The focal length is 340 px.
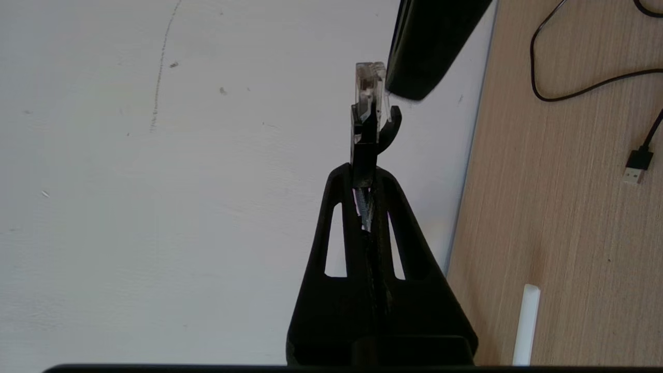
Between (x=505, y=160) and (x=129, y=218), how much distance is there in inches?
17.25

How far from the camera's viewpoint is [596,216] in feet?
1.07

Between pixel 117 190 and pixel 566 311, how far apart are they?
17.30 inches

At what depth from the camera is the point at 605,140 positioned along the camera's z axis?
335 mm

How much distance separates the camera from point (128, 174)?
0.29 meters

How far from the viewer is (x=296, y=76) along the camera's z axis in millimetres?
348

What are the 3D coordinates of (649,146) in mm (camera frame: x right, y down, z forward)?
(292, -41, 302)

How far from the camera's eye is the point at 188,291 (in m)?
0.32

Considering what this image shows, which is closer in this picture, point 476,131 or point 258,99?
point 258,99

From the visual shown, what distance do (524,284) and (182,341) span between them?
367mm

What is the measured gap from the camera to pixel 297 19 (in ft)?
1.13

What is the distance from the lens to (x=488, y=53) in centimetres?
48.9

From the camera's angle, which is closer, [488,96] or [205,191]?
[205,191]

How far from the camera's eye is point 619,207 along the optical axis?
1.023 ft

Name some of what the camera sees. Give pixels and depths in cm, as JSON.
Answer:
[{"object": "USB plug", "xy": [636, 168], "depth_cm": 30.5}]

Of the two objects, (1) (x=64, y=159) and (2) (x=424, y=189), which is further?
(2) (x=424, y=189)

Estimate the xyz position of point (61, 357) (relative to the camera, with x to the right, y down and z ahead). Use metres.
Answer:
(-0.223, 0.138, 0.279)

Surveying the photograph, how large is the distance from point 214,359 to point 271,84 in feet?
0.91
